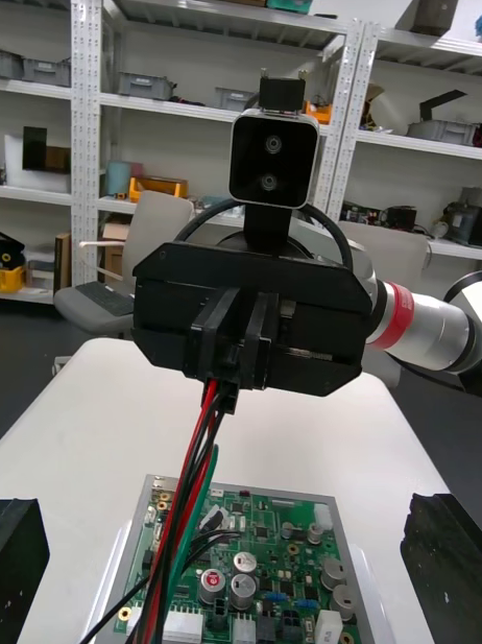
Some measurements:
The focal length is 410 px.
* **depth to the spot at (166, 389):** 83 cm.
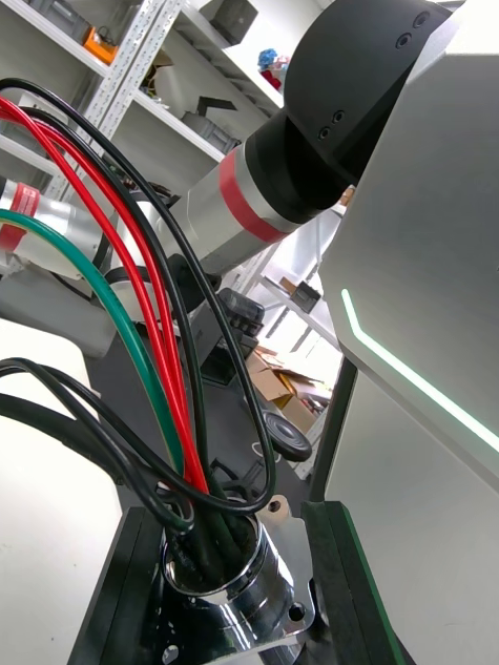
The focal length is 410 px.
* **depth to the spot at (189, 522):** 9 cm.
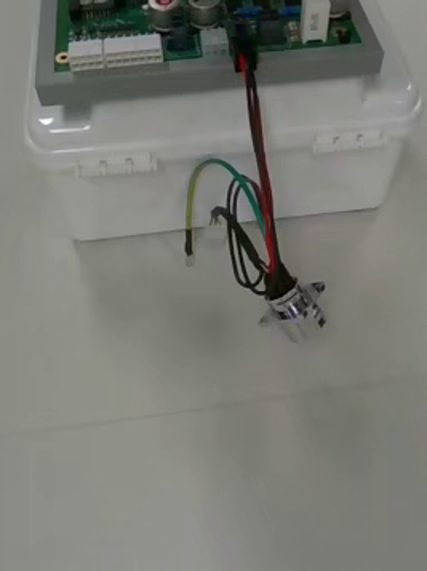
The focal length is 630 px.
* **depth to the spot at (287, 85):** 36 cm.
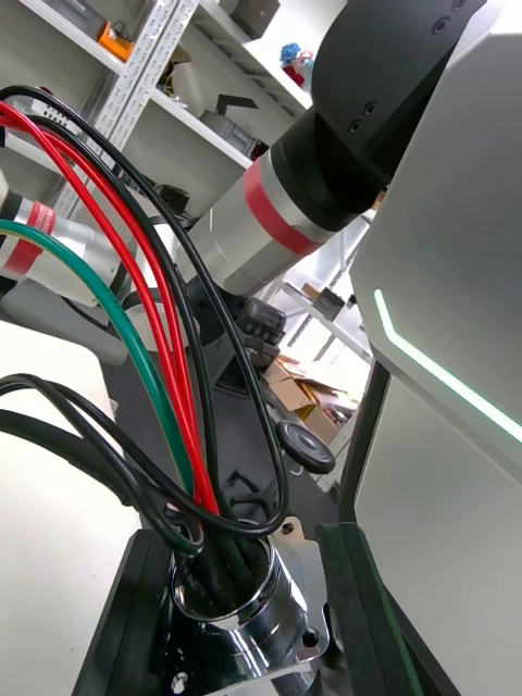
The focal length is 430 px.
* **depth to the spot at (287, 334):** 345 cm.
